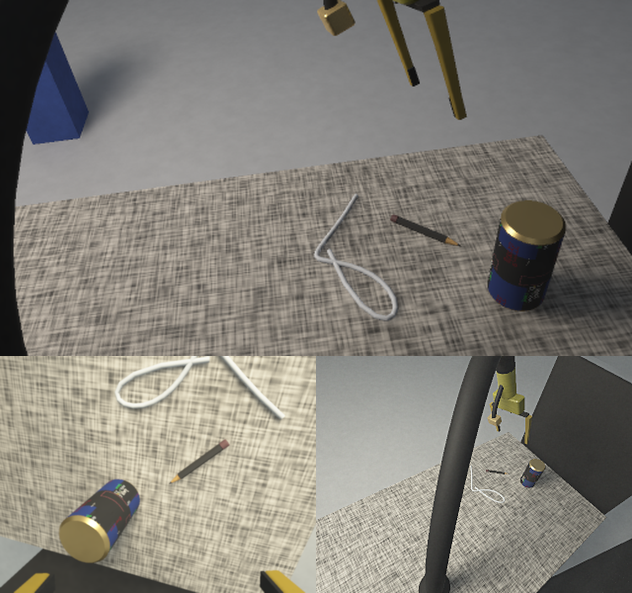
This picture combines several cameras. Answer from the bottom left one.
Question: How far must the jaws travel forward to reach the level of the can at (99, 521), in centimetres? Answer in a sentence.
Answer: The axial distance from the jaws to the can at (99, 521) is 13.2 centimetres.

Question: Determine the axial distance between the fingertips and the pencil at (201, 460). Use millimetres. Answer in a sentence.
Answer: The remaining forward travel before the fingers are even with the pencil at (201, 460) is 192 millimetres.

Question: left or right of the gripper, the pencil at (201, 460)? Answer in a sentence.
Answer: Measured against the claw, the pencil at (201, 460) lies right.

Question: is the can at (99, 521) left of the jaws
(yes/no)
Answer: Yes

